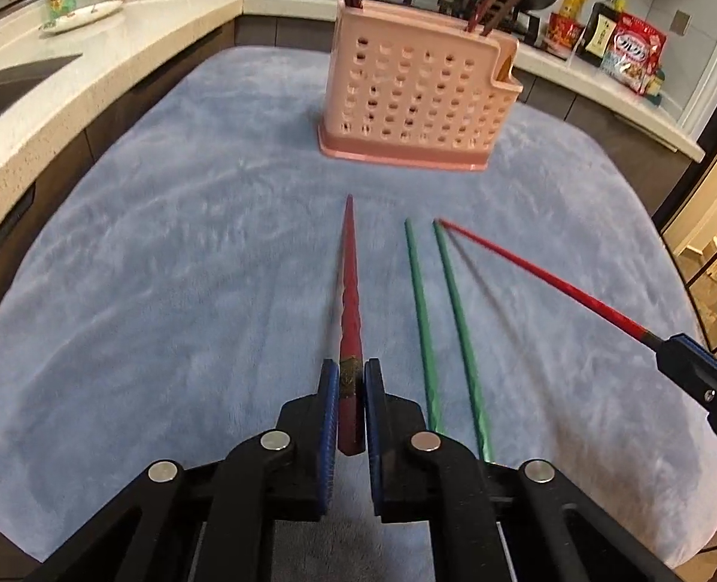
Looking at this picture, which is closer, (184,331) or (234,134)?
(184,331)

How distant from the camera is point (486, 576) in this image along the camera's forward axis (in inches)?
1.60

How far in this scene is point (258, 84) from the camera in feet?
1.341

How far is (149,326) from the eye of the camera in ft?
0.676

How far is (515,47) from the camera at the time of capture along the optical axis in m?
0.295

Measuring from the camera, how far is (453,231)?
0.308m

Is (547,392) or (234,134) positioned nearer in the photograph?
(547,392)

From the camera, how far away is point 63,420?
15.8 cm

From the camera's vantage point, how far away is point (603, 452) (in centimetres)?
21.2

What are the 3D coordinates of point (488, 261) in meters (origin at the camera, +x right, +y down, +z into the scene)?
(0.109, -0.024, 0.296)

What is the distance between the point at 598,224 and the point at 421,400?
32.9 centimetres

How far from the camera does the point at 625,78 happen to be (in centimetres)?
78.7

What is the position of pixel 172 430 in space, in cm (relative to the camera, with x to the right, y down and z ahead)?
(-10.3, 7.9, 17.6)

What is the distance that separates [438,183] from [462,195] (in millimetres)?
26

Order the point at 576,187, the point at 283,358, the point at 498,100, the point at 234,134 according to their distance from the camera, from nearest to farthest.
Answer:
the point at 283,358, the point at 498,100, the point at 234,134, the point at 576,187

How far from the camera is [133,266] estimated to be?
22.7cm

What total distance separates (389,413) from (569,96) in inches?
36.46

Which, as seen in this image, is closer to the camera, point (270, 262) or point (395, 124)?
point (270, 262)

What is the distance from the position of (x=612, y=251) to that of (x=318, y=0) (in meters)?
0.704

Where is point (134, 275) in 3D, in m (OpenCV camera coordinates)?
(-0.156, -0.009, 0.223)

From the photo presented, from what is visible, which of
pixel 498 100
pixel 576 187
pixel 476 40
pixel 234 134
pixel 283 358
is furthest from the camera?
pixel 576 187

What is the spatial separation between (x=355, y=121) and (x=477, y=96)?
0.118 meters

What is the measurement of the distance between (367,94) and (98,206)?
0.252 metres
